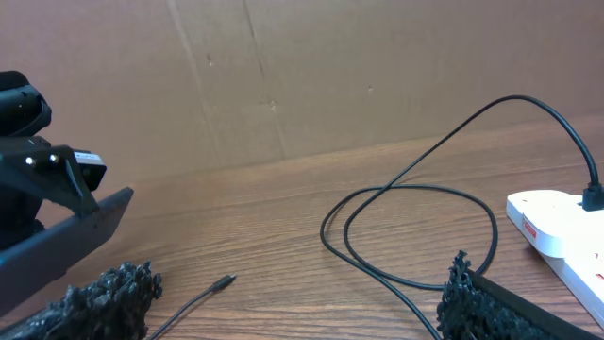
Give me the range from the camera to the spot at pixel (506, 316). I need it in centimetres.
approximately 6.7 cm
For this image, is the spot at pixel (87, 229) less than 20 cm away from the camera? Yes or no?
no
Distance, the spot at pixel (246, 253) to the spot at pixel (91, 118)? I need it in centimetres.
approximately 54.9 cm
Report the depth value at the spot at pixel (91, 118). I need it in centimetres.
approximately 69.6 cm
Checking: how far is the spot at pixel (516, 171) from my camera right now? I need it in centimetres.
approximately 43.1 cm
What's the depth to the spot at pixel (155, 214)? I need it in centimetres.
approximately 56.9 cm
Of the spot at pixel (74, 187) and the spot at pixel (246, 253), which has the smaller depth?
the spot at pixel (74, 187)
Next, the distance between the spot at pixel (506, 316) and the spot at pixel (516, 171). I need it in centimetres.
approximately 44.9 cm
